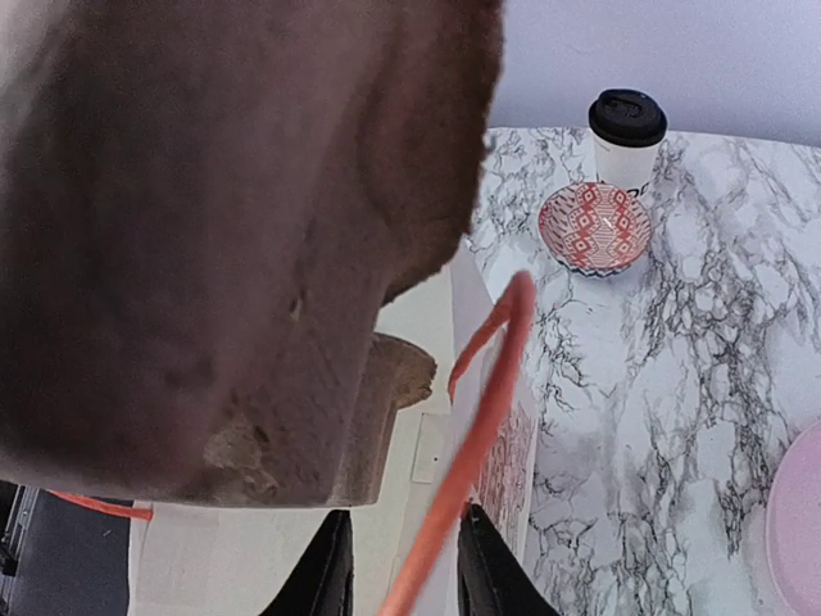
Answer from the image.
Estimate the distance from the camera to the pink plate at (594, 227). About 459 millimeters.
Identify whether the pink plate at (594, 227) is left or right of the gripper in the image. Right.
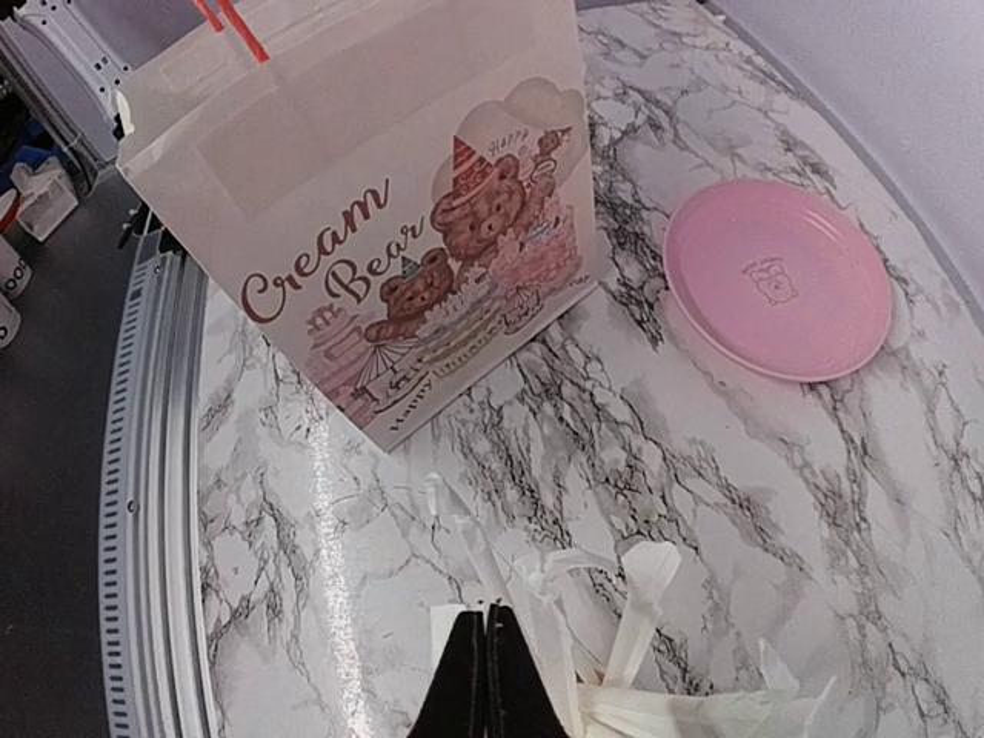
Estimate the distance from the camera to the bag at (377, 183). About 218 millimeters.
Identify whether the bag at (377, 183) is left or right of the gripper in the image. Left.
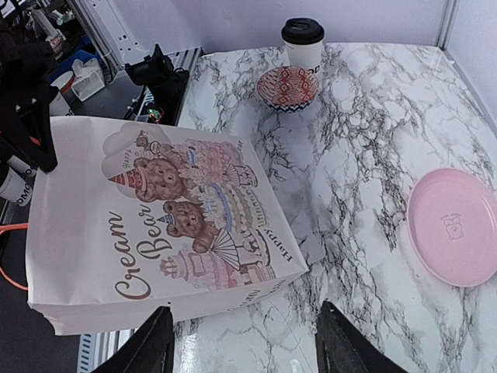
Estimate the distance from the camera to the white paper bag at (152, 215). About 240 millimeters.
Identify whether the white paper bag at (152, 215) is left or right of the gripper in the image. Left.
